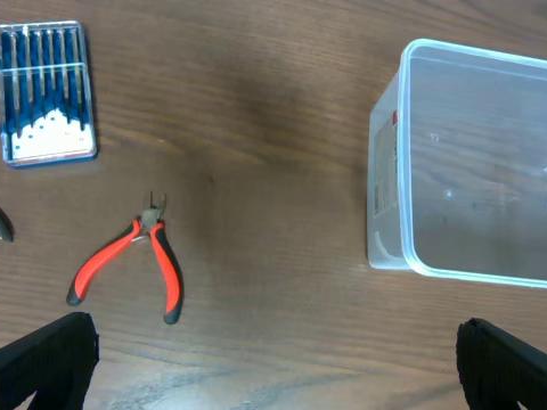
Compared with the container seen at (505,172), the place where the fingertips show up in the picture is lower.
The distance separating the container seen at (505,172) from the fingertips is 379 mm.
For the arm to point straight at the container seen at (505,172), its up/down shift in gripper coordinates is 65 mm down.
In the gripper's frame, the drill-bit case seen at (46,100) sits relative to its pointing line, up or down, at 13 mm up.
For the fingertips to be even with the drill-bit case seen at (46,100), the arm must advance 259 mm.
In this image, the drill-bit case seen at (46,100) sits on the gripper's left.
